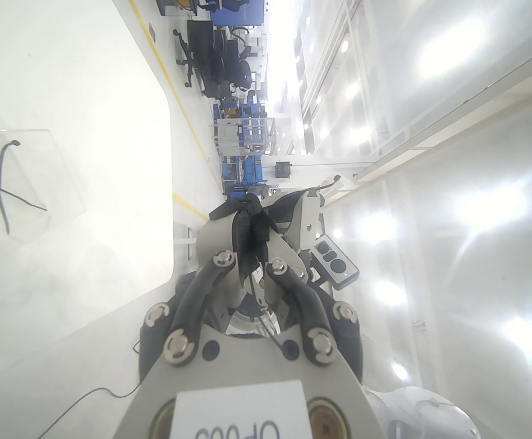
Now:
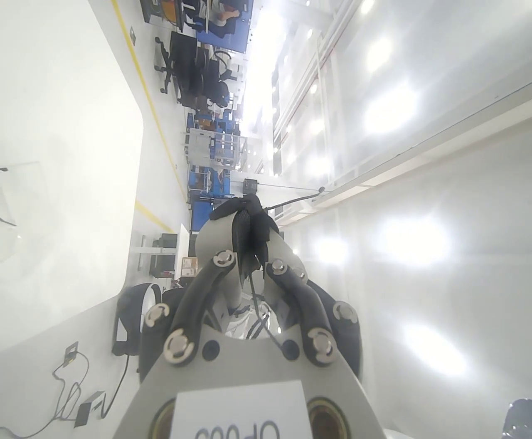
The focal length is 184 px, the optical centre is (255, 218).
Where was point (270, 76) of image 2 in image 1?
[293, 45]
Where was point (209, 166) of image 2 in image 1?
[240, 155]
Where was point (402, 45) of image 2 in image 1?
out of view
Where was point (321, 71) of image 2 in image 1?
[352, 22]
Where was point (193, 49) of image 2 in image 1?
[209, 34]
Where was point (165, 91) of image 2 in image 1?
[189, 85]
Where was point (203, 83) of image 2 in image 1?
[223, 67]
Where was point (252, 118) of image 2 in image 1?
[277, 96]
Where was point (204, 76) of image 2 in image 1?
[224, 59]
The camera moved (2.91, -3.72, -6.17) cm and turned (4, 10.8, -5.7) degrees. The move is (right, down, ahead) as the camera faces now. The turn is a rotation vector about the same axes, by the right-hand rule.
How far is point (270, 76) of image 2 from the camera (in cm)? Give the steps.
Match in image 1: (293, 45)
Lens distortion: small
Corrected for the turn = (293, 45) rotated by (-4, -10.8, 5.7) degrees = (272, 74)
Disparity in x = 272 - 270 = 2 px, too small to triangulate
Estimated depth ≈ 630.5 cm
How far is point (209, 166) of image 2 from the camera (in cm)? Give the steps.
Match in image 1: (240, 155)
Lens distortion: small
Corrected for the turn = (240, 155) rotated by (-4, -10.8, 5.7) degrees = (211, 164)
Disparity in x = 211 - 209 = 2 px, too small to triangulate
Estimated depth ≈ 582.3 cm
